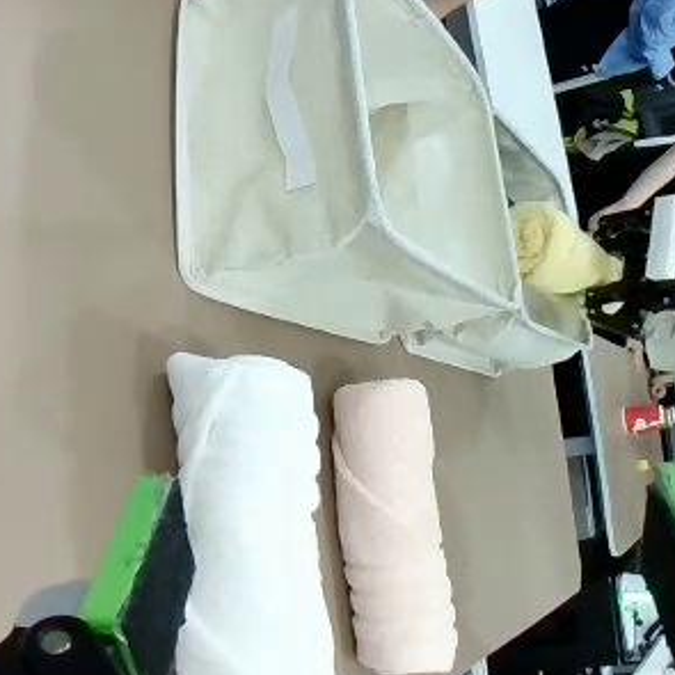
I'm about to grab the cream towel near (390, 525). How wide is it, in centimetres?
Approx. 7cm
